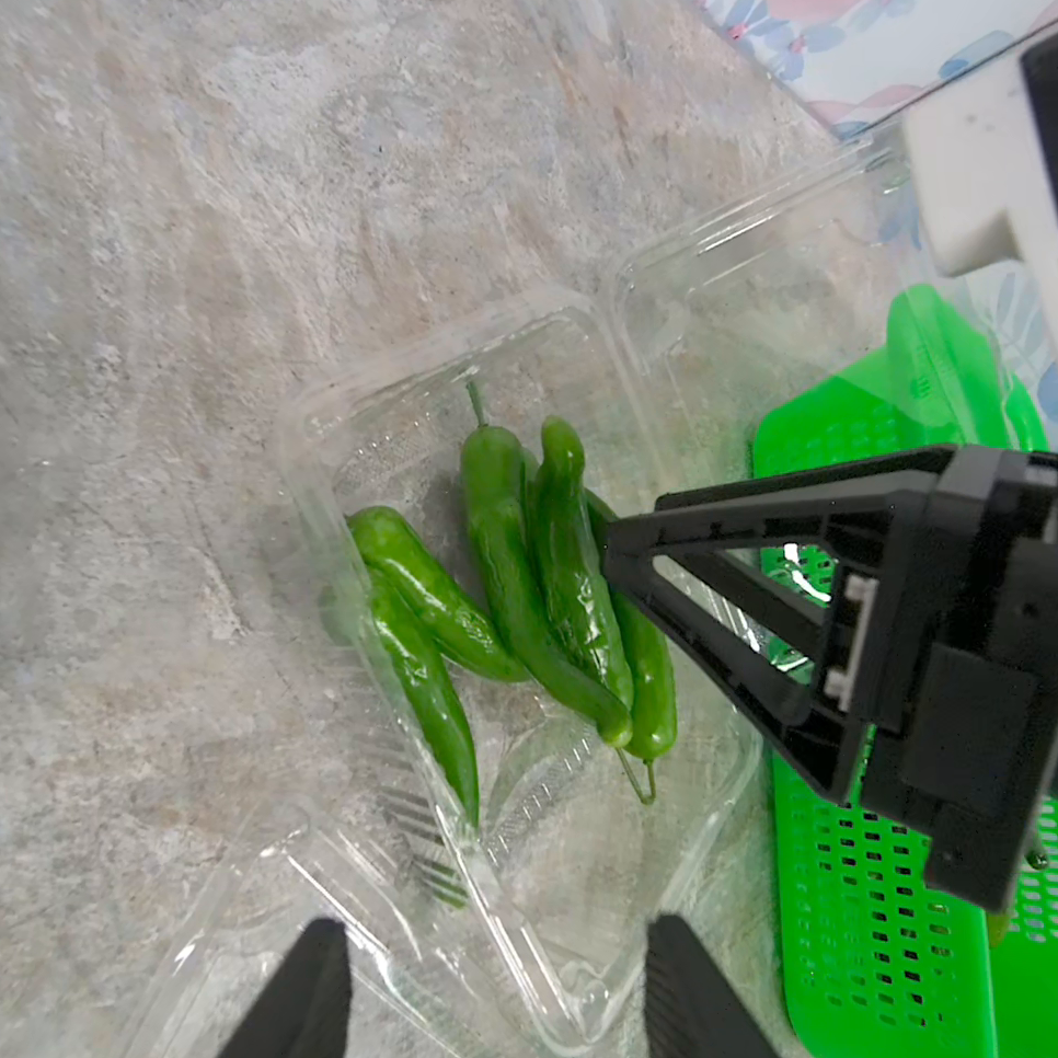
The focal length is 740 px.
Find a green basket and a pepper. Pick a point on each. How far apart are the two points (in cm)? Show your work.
Green basket: pixel (972, 1031), depth ~ 26.2 cm
Pepper: pixel (380, 529), depth ~ 20.9 cm
Gap in the image plane ~ 26.3 cm
Depth gap = 26.2 - 20.9 = 5.3 cm
Distance = sqrt(gap in the image plane**2 + depth gap**2) = sqrt(26.3**2 + 5.3**2) = 26.8 cm
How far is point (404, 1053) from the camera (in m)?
0.213
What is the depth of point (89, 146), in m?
0.195
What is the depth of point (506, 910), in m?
0.246
